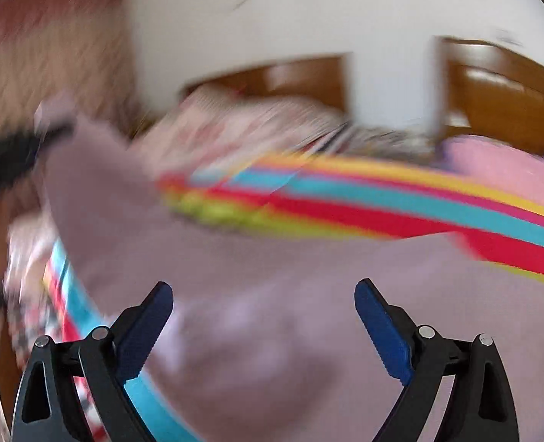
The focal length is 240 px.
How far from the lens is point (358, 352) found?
0.527ft

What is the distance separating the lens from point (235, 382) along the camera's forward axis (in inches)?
6.16

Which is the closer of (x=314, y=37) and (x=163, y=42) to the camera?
(x=314, y=37)

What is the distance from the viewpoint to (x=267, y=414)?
0.434 ft

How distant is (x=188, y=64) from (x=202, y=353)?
84.87 inches

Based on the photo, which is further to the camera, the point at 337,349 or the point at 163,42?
the point at 163,42

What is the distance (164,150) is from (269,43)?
3.404 ft

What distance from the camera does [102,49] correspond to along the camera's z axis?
52.39 inches

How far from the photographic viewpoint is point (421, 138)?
3.622 ft

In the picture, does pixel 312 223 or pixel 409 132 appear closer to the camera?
pixel 312 223

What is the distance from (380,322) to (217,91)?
1955 mm

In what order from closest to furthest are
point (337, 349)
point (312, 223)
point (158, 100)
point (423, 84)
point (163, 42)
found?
point (337, 349) → point (312, 223) → point (423, 84) → point (163, 42) → point (158, 100)

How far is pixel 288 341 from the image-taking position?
0.18 meters

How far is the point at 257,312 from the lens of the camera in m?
0.21

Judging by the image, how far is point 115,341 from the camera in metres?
0.06

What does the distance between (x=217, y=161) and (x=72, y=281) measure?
2.658ft

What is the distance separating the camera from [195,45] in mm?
1482

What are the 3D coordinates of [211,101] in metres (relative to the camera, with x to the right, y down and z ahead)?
(-0.450, -0.895, 1.573)

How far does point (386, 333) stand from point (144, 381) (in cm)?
21.1

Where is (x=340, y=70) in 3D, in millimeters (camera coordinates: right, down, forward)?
(441, -955, 1237)

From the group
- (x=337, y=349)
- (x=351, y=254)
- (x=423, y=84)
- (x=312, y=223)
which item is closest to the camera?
(x=337, y=349)

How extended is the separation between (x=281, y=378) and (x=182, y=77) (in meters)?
2.25

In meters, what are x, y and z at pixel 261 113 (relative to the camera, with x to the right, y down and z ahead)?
(-0.060, -0.654, 1.341)
